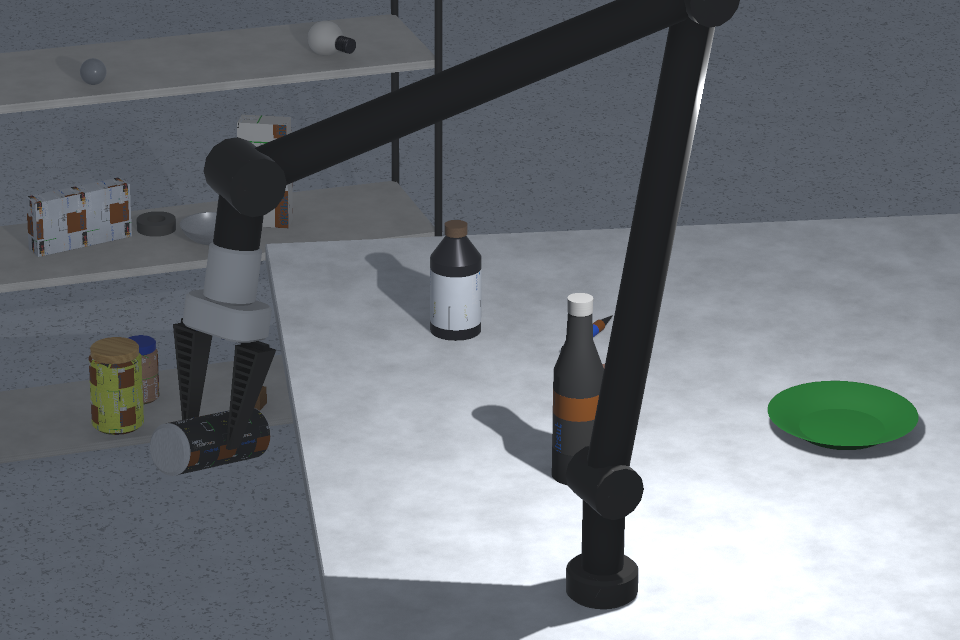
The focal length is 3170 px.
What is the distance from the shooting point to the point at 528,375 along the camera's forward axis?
13.280 ft

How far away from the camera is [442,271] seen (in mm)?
4109

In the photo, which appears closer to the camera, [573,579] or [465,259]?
[573,579]

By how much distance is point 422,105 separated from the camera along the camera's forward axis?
3179 millimetres

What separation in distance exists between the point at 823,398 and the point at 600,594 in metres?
0.601

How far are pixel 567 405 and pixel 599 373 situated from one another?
53mm

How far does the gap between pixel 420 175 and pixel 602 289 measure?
2195 millimetres

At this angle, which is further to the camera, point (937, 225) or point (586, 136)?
point (586, 136)

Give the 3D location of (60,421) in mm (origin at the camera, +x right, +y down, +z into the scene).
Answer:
(-710, 172, 5375)

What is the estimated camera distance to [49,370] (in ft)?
18.356

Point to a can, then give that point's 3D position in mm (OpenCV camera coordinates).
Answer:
(205, 443), at (-274, 123, 3169)

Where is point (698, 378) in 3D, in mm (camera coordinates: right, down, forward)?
(278, 75, 4043)

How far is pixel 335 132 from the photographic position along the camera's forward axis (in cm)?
315.5

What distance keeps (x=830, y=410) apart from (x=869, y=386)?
2.45 inches

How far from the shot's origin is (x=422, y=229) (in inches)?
211.01

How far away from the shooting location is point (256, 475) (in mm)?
5227

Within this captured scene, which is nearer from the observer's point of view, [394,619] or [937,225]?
[394,619]

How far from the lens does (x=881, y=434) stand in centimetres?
388.9

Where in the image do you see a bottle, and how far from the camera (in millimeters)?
(455, 285), 4111 millimeters
